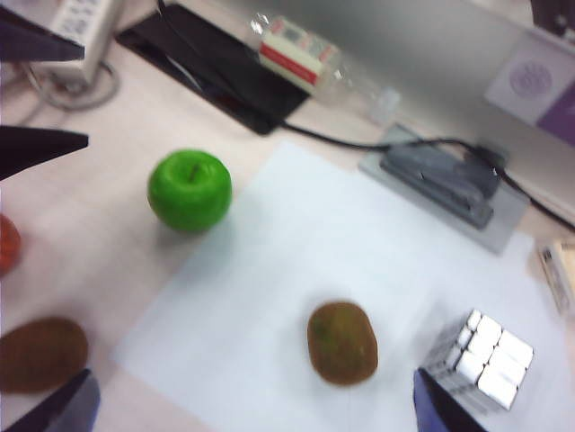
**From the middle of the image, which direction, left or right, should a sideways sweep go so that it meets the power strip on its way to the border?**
left

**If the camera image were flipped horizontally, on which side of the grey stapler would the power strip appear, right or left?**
right

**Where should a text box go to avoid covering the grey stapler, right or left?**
left

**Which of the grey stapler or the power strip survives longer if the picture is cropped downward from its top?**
the grey stapler

